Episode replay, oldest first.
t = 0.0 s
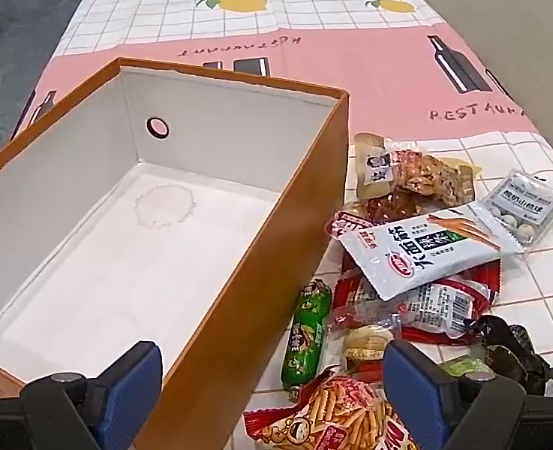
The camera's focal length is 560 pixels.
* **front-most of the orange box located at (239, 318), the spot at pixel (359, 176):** orange box located at (239, 318)
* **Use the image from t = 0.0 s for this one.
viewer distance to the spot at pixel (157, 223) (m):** 0.48
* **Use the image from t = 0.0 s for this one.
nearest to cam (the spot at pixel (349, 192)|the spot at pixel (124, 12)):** spot at pixel (349, 192)
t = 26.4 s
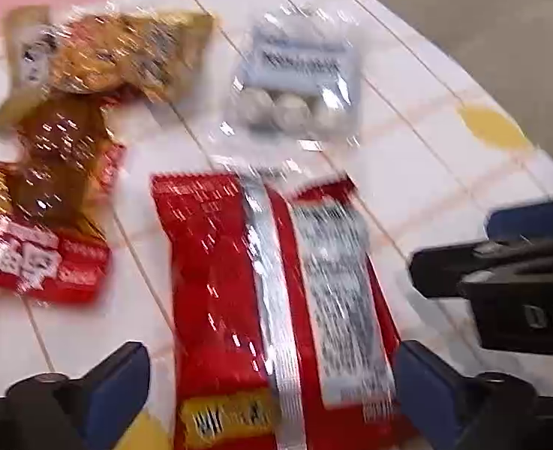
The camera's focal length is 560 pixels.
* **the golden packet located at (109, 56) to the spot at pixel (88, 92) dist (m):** 0.02
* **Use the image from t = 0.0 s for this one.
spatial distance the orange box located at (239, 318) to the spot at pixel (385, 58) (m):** 0.52
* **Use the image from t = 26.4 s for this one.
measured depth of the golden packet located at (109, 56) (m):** 0.25
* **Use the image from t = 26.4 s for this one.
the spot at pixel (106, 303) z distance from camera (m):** 0.21
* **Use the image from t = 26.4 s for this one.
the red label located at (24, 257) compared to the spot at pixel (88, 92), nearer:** red label located at (24, 257)
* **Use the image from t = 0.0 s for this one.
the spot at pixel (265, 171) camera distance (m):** 0.50
